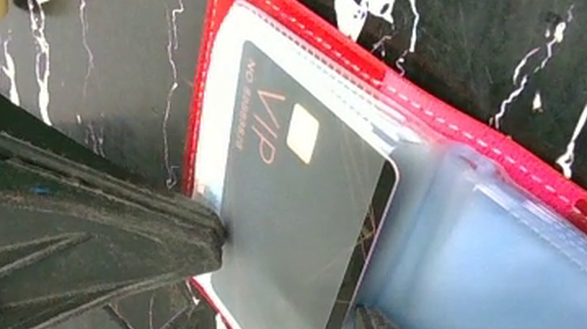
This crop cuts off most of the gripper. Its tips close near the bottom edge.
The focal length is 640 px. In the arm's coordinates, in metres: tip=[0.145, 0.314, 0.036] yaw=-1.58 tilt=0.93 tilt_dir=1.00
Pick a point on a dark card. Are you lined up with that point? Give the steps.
Dark card: at (308, 186)
Going straight down, the gripper lands at: (311, 307)
Gap right in the picture ≈ 0.000 m
Gap up in the picture ≈ 0.031 m
Picture right, in the arm's axes = (cos(yaw), sin(yaw)) = (cos(-1.58), sin(-1.58)) = (-0.009, -1.000)
Picture up, in the arm's axes = (-sin(yaw), cos(yaw)) = (1.000, -0.009)
Move = gap right · picture right + gap up · picture up = 0.000 · (-0.009, -1.000) + 0.031 · (1.000, -0.009) = (0.031, 0.000) m
Goal = tip + move = (0.145, 0.314) + (0.031, 0.000) = (0.176, 0.314) m
Distance to move = √(0.031² + 0.000²) = 0.031 m
Lined up (within 0.02 m)? 0.031 ≥ 0.02, so no
